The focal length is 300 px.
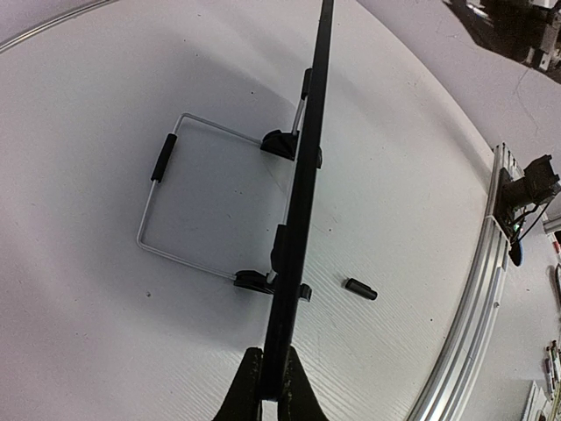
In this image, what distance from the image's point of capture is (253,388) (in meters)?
0.07

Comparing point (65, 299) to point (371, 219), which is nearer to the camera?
point (65, 299)

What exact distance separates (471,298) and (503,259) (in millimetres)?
168

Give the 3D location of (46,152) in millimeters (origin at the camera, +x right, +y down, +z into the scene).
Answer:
(-234, -55, 243)

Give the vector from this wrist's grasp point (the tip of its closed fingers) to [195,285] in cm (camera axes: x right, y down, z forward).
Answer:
(-7.2, 2.2, 16.8)

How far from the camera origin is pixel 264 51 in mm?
414

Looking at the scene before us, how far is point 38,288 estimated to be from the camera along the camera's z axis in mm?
202

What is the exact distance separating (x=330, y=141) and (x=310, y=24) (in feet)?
0.91

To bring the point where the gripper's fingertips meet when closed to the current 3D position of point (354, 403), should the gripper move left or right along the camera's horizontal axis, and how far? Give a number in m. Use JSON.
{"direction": "right", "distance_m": 0.090}

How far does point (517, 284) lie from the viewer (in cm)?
47.2

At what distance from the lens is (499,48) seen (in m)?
0.20

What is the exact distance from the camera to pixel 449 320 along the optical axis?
1.204 feet

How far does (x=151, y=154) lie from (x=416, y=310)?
376 millimetres

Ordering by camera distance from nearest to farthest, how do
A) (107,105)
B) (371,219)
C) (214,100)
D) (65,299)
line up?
(65,299) → (107,105) → (214,100) → (371,219)

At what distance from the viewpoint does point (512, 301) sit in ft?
1.46

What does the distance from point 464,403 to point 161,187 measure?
50.1cm

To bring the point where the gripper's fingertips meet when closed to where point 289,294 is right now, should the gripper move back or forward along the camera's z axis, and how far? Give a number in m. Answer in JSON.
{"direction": "back", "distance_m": 0.022}

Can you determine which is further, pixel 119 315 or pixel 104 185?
pixel 104 185

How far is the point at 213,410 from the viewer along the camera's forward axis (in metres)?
0.22

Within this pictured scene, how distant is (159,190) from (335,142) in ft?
0.78

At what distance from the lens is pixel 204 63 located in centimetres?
36.1

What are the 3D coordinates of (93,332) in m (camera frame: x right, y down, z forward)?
(-0.155, 0.110, 0.210)

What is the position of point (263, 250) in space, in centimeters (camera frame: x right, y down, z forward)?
(-1.0, 4.6, 30.1)

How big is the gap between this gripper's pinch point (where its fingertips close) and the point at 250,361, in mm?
16

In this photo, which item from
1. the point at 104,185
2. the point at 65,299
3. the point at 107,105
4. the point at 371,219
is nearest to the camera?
the point at 65,299

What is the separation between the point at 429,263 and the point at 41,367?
48.1 cm

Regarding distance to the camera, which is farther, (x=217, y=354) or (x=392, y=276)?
(x=392, y=276)
